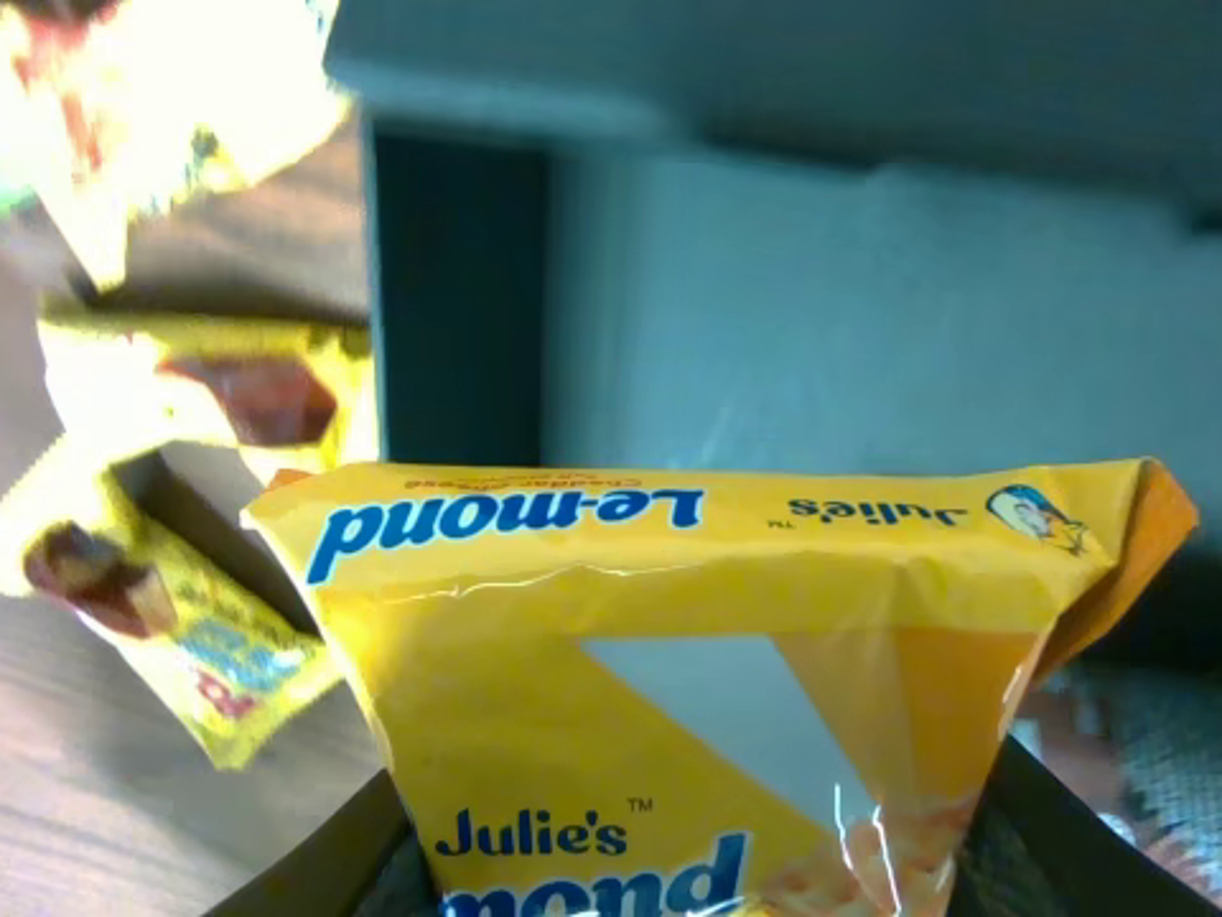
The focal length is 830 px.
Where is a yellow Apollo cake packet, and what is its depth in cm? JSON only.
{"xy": [67, 543], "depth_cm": 24.0}
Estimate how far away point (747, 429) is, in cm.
21.3
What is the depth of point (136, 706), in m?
0.30
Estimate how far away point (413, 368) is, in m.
0.14
